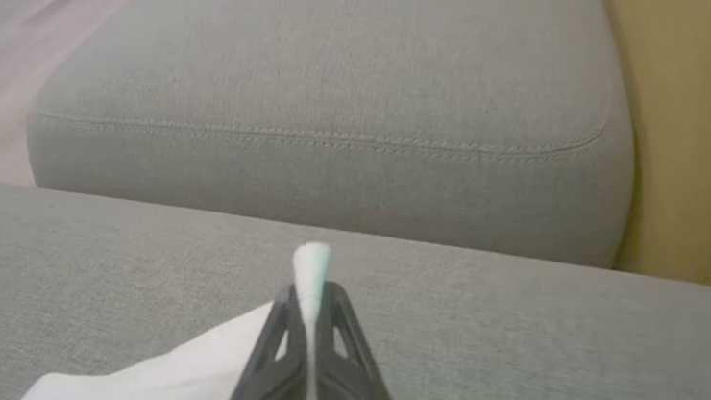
Query: When you look at this picture and think about how far things are from the camera, which would you say is nearer, the point at <58, 110> or the point at <258, 281>? Tell me briefly.
Result: That would be the point at <258, 281>.
Query: Check: the point at <563, 376> nearer than 11 cm to camera? True or false?
Result: false
Query: How far back from the lens is the point at <690, 109>, in centimeters? Tell me briefly.
Result: Close to 34.0 cm.
Query: How far does the point at <164, 227> lie from the point of view of this shot, in centimeters? Tell me briefly.
Result: 25.2 cm, roughly.
Query: What's the camera's distance to the point at <248, 26>, in centimeters? Tell me briefly.
Result: It's about 44.7 cm away.
Query: the depth at the point at <187, 121>, in centimeters? Tell me briefly.
Result: Its depth is about 39.5 cm.
